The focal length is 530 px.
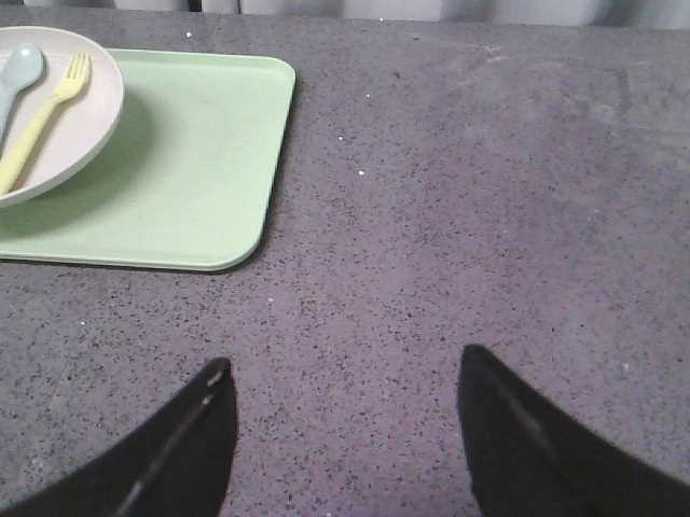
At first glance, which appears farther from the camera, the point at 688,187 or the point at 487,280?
the point at 688,187

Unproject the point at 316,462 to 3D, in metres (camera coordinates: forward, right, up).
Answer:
(0.293, -0.014, -0.119)

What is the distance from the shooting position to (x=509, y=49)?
57.0cm

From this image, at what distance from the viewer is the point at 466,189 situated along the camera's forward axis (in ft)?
1.421

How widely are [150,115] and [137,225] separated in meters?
0.138

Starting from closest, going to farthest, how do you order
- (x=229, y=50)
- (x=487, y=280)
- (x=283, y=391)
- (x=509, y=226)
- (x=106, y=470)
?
(x=106, y=470), (x=283, y=391), (x=487, y=280), (x=509, y=226), (x=229, y=50)

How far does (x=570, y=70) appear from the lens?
544 millimetres

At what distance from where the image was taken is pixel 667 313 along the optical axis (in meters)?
0.357

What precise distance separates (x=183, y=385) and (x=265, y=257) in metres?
0.106

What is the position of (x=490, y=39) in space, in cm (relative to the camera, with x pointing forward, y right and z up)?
(58.2, 16.2, 22.5)

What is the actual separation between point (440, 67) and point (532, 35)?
0.125 meters

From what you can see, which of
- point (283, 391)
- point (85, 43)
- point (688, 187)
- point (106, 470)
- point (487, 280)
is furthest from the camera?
point (85, 43)

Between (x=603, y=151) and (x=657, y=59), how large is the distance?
0.587ft

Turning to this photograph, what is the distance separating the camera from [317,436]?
302 millimetres

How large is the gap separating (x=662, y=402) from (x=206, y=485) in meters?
0.316

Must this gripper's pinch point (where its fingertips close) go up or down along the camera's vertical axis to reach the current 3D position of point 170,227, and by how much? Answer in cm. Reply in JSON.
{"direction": "up", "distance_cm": 4.6}

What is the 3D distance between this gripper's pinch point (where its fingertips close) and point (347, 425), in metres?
0.203

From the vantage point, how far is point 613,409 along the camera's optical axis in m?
0.314

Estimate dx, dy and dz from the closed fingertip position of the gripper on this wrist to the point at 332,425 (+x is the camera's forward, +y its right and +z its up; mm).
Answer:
(190, -8, -72)

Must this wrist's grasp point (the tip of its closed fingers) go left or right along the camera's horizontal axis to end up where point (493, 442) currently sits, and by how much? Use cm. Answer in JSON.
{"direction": "right", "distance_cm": 2.3}

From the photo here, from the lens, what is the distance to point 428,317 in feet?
1.162

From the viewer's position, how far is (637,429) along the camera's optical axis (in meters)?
0.307

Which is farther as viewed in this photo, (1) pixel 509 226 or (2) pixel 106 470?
(1) pixel 509 226

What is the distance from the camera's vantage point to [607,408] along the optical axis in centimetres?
31.4

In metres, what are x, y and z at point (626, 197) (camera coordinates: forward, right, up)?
(0.427, 0.228, 0.039)

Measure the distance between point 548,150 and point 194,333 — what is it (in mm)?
331

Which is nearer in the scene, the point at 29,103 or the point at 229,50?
the point at 29,103
